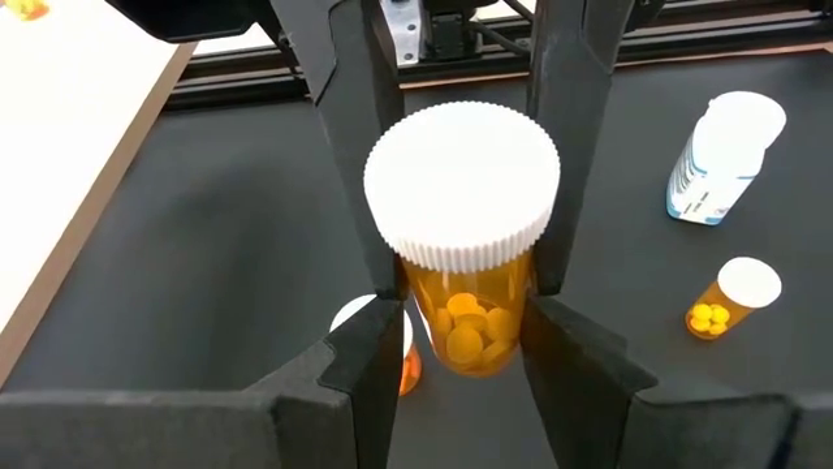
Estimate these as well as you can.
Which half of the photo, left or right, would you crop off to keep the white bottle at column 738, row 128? left
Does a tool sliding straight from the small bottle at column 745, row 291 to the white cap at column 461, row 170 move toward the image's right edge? no
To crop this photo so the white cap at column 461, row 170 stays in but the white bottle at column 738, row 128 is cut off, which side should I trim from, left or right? right
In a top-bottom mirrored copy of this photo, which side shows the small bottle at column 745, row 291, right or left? right
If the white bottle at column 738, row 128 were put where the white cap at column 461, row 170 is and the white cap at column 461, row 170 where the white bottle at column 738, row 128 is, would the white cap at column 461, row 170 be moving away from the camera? yes
